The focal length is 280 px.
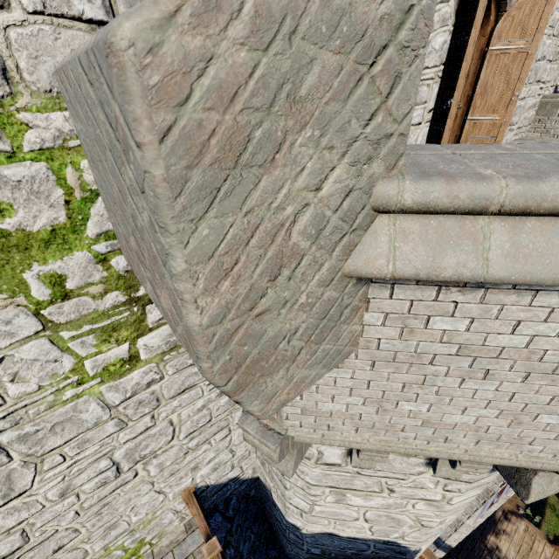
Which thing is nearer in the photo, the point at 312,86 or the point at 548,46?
the point at 312,86

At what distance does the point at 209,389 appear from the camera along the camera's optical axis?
446cm

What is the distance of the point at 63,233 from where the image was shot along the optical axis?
7.80 ft

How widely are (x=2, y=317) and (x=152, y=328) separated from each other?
1300 mm

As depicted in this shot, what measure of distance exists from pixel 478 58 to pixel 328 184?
698cm

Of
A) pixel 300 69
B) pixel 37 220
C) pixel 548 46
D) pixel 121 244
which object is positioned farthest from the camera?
pixel 548 46

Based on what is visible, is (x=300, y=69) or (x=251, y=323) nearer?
(x=300, y=69)

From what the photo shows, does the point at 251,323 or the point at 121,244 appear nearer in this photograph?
the point at 251,323

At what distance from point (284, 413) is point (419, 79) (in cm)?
269

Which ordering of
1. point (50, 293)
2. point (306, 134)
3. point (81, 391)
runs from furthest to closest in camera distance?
point (81, 391) > point (50, 293) > point (306, 134)

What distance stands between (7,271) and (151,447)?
3260 mm

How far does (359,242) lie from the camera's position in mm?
1466

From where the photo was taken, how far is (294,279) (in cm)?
126

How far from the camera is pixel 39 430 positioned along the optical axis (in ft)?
9.85

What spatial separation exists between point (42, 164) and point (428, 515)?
7.19 metres

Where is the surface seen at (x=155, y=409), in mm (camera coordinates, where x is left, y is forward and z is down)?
(1742, 3912, 1815)

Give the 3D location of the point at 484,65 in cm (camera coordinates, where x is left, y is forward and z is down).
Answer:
(-397, 542, -414)

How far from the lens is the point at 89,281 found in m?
2.67

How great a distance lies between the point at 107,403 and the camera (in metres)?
3.39

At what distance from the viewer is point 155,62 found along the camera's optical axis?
2.05 ft

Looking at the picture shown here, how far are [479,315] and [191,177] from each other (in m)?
1.90

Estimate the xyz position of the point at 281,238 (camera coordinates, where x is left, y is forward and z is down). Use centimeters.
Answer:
(-1, 110, -16)

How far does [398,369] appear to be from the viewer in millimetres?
2166
